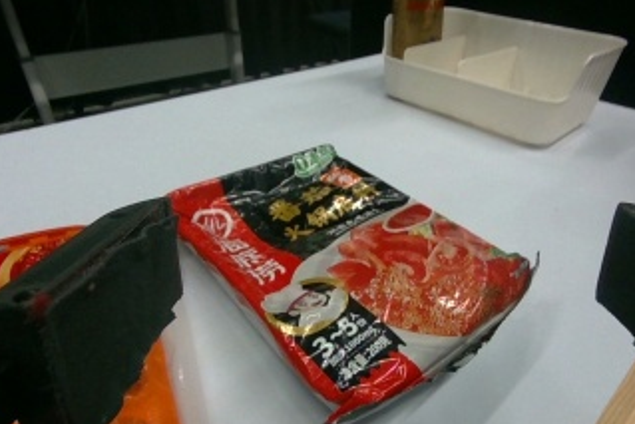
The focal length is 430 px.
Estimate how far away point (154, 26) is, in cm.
186.7
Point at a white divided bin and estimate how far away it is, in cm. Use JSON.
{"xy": [510, 76], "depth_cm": 53.1}
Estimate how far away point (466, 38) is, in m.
0.559
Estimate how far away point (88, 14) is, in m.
1.691
